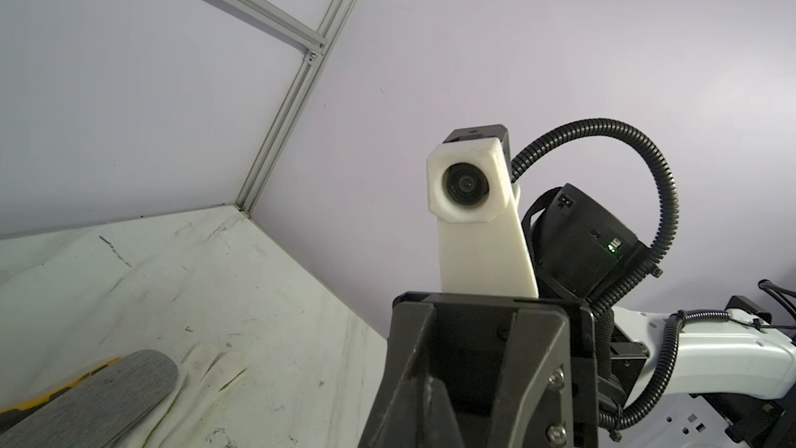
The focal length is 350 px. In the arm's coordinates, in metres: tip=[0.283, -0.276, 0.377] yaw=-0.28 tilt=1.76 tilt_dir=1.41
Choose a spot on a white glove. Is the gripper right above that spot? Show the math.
White glove: at (163, 426)
Going straight down, the gripper lands: below the image
Offset right in the image ~ -0.106 m
Offset up in the image ~ 0.227 m
Image right, in the arm's axes = (cos(yaw), sin(yaw)) = (cos(-0.28), sin(-0.28)) = (0.961, -0.276)
Image up, in the arm's axes = (-sin(yaw), cos(yaw)) = (0.276, 0.961)
Move = offset right * image right + offset up * image up = -0.106 * (0.961, -0.276) + 0.227 * (0.276, 0.961) = (-0.039, 0.247) m
Goal = tip + move = (0.283, -0.276) + (-0.039, 0.247) = (0.244, -0.029) m
Length of the move = sqrt((-0.039)**2 + 0.247**2) = 0.250 m
Lined up (within 0.02 m)? 0.250 >= 0.02, so no
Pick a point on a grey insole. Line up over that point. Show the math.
Grey insole: at (71, 416)
Going straight down, the gripper lands: below the image
Offset right in the image ~ -0.170 m
Offset up in the image ~ 0.186 m
Image right, in the arm's axes = (cos(yaw), sin(yaw)) = (cos(-0.28), sin(-0.28)) = (0.961, -0.276)
Image up, in the arm's axes = (-sin(yaw), cos(yaw)) = (0.276, 0.961)
Move = offset right * image right + offset up * image up = -0.170 * (0.961, -0.276) + 0.186 * (0.276, 0.961) = (-0.112, 0.226) m
Goal = tip + move = (0.283, -0.276) + (-0.112, 0.226) = (0.171, -0.050) m
Length of the move = sqrt((-0.112)**2 + 0.226**2) = 0.252 m
Lined up to begin with (within 0.02 m)? 0.252 >= 0.02, so no
